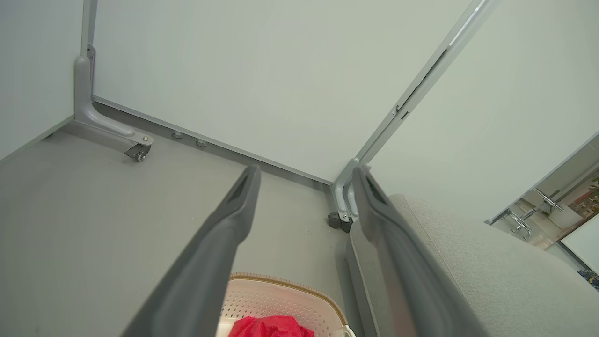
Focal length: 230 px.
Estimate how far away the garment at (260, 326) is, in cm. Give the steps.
Actual span ≈ 14.5 cm
Endpoints: (233, 326), (302, 326)
Apparent span = 302 − 233 = 69 px
Depth = focal length × actual span ÷ apparent span = 230 × 14.5 ÷ 69 = 48.3 cm
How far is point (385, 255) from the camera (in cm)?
7.2
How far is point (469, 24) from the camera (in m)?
0.71
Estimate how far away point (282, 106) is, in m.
0.81
